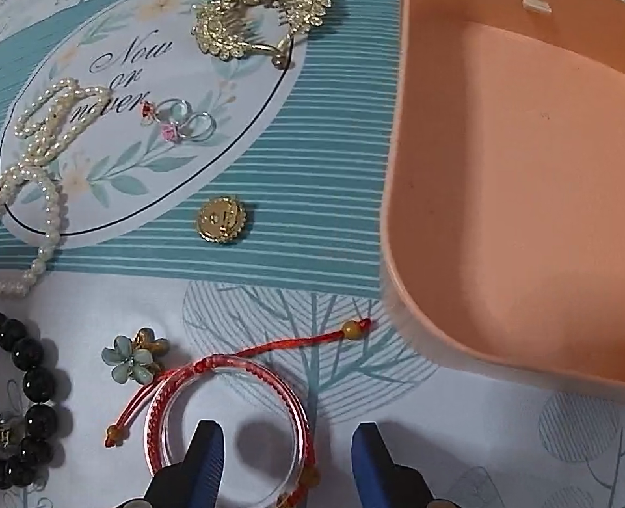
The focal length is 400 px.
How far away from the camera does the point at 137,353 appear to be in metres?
0.134

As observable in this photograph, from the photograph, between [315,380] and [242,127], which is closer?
[315,380]

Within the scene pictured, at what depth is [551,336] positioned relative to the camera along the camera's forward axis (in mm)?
122

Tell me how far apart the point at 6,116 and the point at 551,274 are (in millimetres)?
326

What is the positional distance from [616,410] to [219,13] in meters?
0.261

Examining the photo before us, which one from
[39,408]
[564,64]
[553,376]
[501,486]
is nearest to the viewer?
[553,376]

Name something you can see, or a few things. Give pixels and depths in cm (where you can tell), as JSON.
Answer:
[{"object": "black bead bracelet", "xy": [4, 402]}, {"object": "gold brooch", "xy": [221, 219], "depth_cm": 14.7}, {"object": "gold comb", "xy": [260, 14], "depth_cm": 19.2}, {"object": "flower clip", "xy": [133, 356], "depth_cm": 13.4}, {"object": "empty orange tray", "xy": [559, 170], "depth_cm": 14.2}]

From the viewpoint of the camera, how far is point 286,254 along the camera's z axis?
0.474 ft

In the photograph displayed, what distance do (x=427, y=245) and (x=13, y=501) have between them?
22.0 cm

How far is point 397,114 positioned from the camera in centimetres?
10.4

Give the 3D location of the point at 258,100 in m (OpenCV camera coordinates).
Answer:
(-0.023, -0.070, 0.170)

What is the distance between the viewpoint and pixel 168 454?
0.125 m

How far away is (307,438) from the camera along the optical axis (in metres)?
0.118

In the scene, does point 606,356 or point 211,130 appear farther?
point 211,130

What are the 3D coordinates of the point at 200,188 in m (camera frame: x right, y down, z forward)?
(-0.045, -0.028, 0.159)

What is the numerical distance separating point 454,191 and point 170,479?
0.131 metres

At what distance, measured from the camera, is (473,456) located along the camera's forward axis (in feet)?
0.373

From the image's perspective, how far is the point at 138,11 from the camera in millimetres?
217
